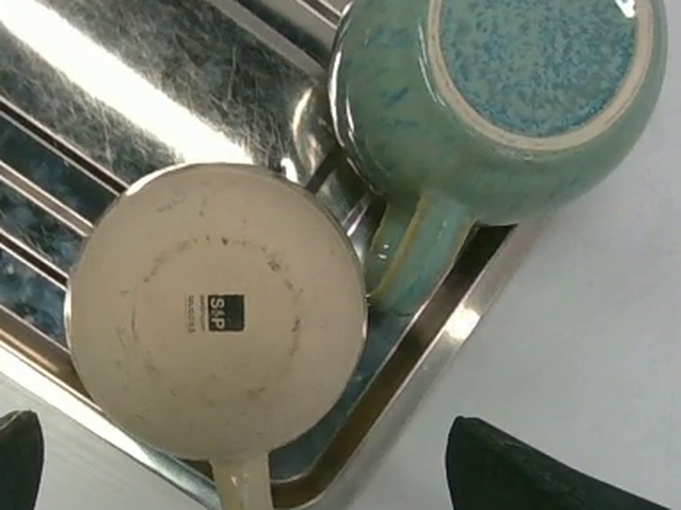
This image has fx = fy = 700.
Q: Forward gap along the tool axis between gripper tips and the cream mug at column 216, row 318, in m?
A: 0.050 meters
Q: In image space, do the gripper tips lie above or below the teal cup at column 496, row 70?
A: below
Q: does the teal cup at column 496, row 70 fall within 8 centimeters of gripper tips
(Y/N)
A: N
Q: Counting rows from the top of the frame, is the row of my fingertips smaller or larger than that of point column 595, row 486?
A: smaller
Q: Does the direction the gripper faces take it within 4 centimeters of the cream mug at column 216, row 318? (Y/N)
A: Y
